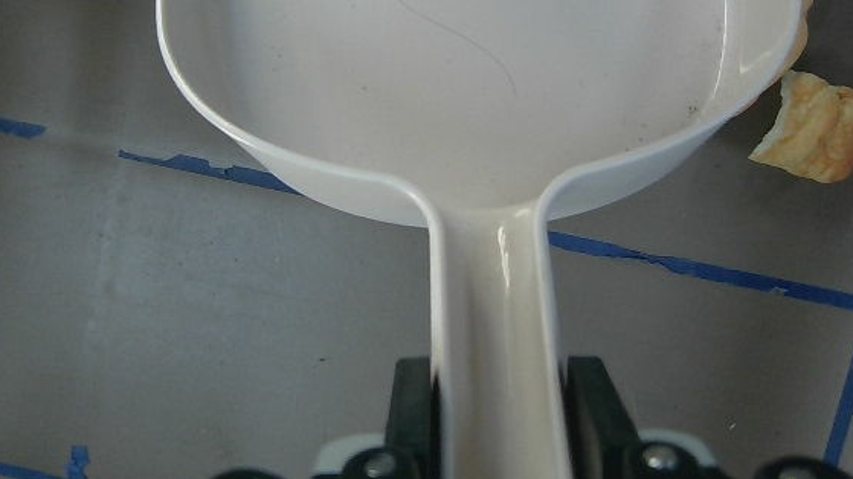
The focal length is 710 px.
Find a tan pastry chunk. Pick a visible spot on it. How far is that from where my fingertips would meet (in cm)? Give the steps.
Where the fingertips would meet: pixel (497, 402), depth ≈ 16.0 cm
Tan pastry chunk: pixel (814, 142), depth ≈ 44.7 cm
Ahead = object depth − fingertip depth = 44.7 − 16.0 = 28.7 cm
Right of the fingertips ≈ 22.0 cm
Down from the fingertips ≈ -6.0 cm
Distance = √(ahead² + right² + down²) = √(28.7² + 22.0² + (-6.0)²) = 36.7 cm
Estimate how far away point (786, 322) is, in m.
0.477
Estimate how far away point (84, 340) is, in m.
0.462
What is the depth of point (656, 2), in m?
0.233
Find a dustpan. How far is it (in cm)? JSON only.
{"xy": [475, 70], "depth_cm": 23.1}
